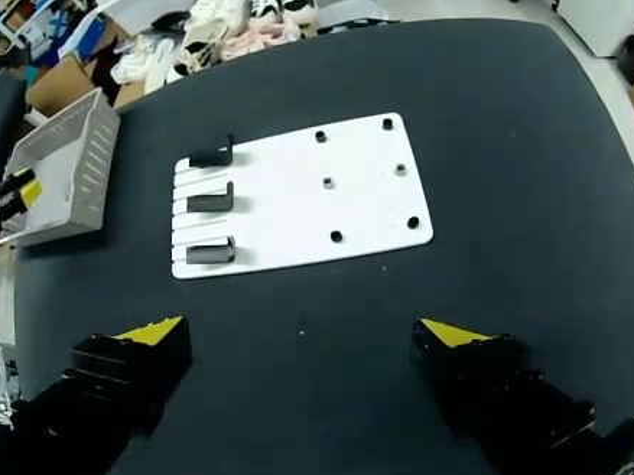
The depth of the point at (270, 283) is 0.32 metres.
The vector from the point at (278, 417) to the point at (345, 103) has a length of 0.38 metres.
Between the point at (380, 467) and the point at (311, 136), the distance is 0.39 metres.
